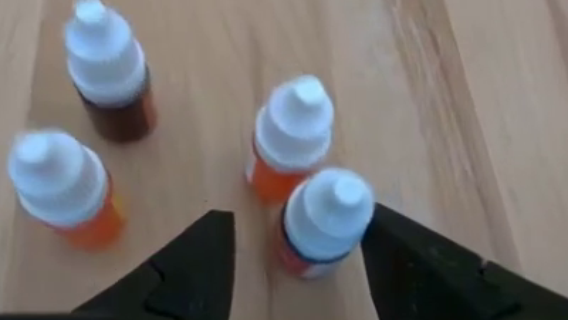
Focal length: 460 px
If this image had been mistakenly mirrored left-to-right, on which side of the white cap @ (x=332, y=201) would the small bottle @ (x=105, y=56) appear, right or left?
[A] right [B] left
[A]
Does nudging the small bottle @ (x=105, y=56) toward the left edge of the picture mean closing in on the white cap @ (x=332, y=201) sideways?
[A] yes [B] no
[B]
